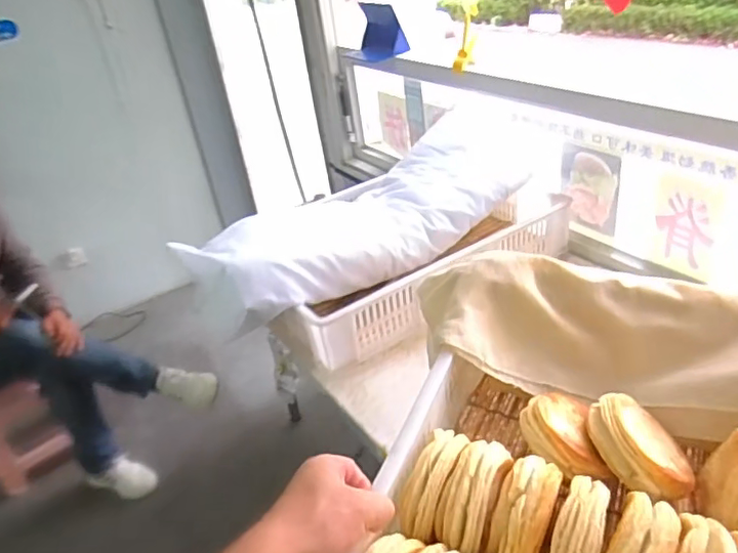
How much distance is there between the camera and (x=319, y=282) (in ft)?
3.33

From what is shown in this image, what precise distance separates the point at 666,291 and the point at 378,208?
0.63 meters

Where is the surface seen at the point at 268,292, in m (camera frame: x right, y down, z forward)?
(-0.168, 0.026, 0.968)

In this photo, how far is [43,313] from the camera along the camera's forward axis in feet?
6.34

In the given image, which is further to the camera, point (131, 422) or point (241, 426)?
point (131, 422)

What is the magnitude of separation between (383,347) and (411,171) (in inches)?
17.50

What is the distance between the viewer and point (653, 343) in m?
0.64

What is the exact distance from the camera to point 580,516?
0.47m

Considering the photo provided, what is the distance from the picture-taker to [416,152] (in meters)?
1.35

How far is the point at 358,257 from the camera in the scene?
1042 millimetres

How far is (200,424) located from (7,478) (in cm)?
86.1

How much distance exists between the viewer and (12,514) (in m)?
2.09

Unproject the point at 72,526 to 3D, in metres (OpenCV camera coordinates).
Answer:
(-1.106, 0.934, 2.174)

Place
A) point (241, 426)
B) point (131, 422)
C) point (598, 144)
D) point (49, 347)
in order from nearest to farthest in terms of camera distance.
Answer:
point (598, 144) → point (49, 347) → point (241, 426) → point (131, 422)

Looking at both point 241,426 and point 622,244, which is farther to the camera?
point 241,426

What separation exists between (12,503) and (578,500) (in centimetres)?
226.9

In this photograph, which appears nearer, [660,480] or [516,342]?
[660,480]

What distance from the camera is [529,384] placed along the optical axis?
2.121 feet

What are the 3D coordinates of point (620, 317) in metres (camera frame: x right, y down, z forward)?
(0.286, 0.047, 0.663)

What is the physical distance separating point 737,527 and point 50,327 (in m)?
1.83

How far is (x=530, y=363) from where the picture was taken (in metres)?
0.67

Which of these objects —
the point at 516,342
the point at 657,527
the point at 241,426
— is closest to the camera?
the point at 657,527

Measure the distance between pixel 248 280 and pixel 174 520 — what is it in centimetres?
177.5
